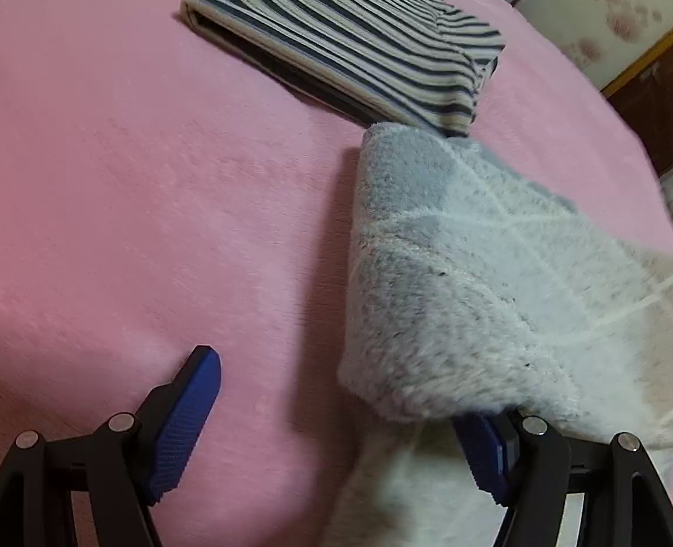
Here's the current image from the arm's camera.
Operator: Depth of the folded black-and-white striped garment @ [355, 35] from the viewer? I need it in mm. No need to be exact. Write numbers in words.
Robot: two hundred nine millimetres
Operator: closer to camera: pixel [407, 473] or pixel [502, 158]?
Robot: pixel [407, 473]
Operator: What's the range from the camera to pixel [558, 46]? I need it in mm. No need to be exact. Write numbers in words.
Robot: one thousand three hundred eighty millimetres
Operator: what's the real distance the folded black-and-white striped garment @ [355, 35] to pixel [172, 79]
I need it in mm. No need to be exact. Write numbers in words.
Robot: one hundred thirty-one millimetres
Operator: Checking: how far is pixel [413, 482] from my camera right now? I need it in mm. No need to be exact. Write numbers in words.
Robot: one hundred fourteen millimetres
Operator: How far into the scene is pixel [15, 254], counting from the camera? I need it in mm. No need to be exact. Write numbers in words.
Robot: ninety-one millimetres
